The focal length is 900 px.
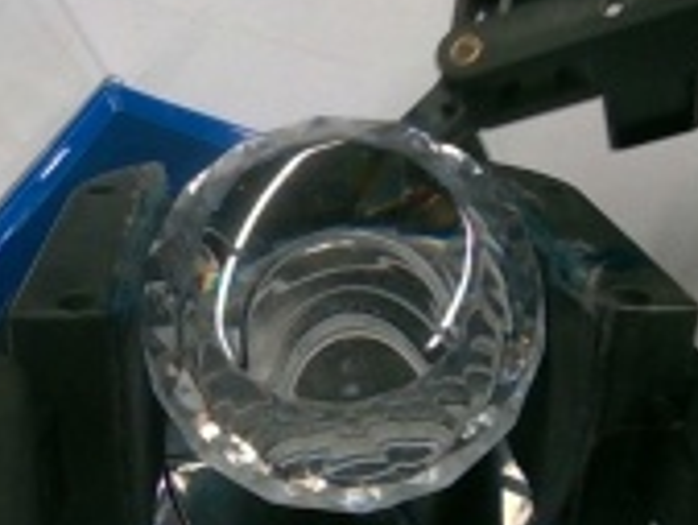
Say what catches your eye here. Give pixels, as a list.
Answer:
- faceted clear crystal handle [344, 307]

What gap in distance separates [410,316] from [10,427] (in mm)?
40

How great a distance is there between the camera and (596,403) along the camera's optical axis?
8.5 centimetres

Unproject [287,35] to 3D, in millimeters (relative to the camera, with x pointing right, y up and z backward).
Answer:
(-22, 79, -314)

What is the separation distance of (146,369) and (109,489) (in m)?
0.012

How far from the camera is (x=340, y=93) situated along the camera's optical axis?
29.8 cm

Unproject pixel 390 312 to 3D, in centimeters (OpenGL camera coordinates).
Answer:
(0.4, -0.5, -9.0)

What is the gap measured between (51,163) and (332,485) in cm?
20.1

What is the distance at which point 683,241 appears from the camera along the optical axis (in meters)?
0.263

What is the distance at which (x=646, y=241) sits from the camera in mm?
262

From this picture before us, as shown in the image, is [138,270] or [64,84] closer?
[138,270]

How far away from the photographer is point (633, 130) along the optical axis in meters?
0.168

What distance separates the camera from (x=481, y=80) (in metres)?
0.158

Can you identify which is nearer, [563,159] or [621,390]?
[621,390]

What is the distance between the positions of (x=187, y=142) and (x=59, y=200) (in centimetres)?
4.1

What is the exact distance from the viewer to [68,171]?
10.09 inches

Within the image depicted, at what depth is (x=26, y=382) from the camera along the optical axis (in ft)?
0.253
